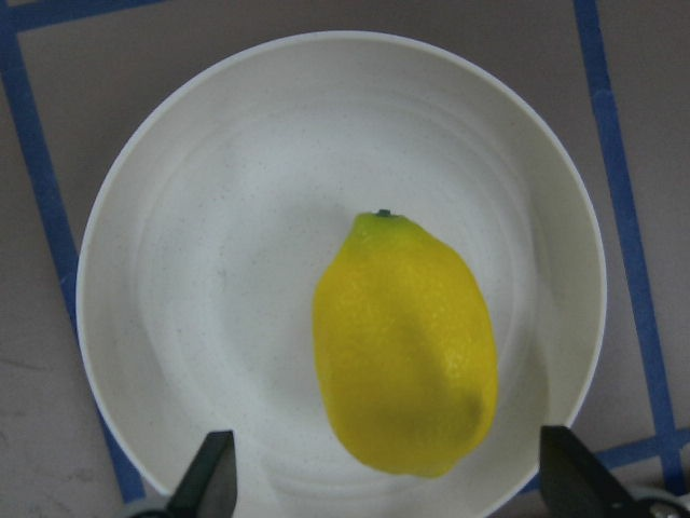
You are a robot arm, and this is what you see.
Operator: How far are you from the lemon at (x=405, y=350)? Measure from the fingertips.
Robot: It measures 33 mm.
